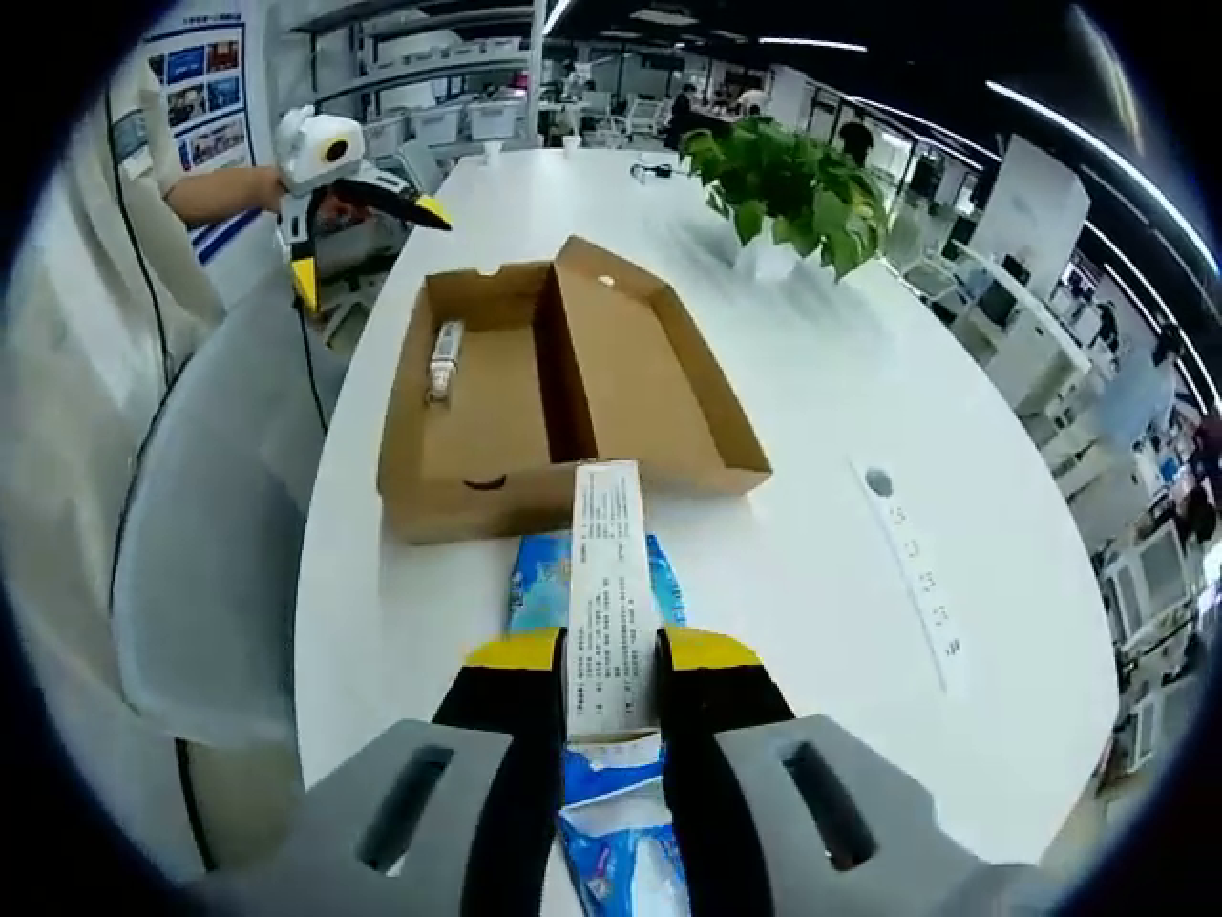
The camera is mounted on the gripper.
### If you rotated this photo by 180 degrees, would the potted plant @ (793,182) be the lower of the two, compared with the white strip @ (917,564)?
yes

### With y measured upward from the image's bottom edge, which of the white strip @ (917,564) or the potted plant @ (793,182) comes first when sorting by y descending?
the potted plant

